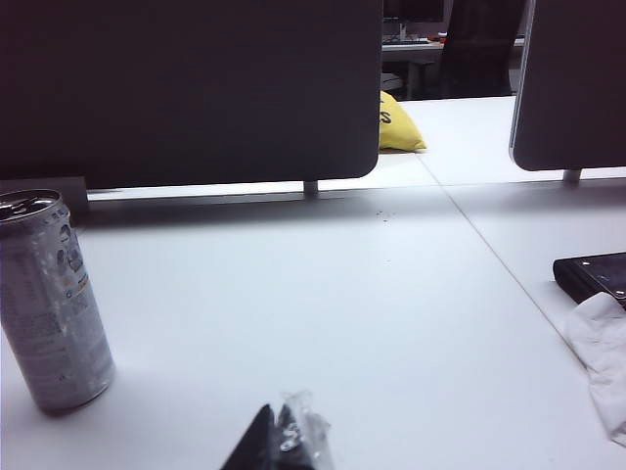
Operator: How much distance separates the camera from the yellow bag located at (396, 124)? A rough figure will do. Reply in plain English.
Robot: The yellow bag located at (396, 124) is at a depth of 817 millimetres.
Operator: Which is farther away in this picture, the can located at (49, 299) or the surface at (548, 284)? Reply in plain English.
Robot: From the camera's viewpoint, the farther of the can located at (49, 299) and the surface at (548, 284) is the surface at (548, 284).
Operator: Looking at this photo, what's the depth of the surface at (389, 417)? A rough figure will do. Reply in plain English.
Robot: The range from the camera to the surface at (389, 417) is 304 millimetres.
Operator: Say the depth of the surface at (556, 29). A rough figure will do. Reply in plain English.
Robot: Measured from the camera, the surface at (556, 29) is 558 millimetres away.
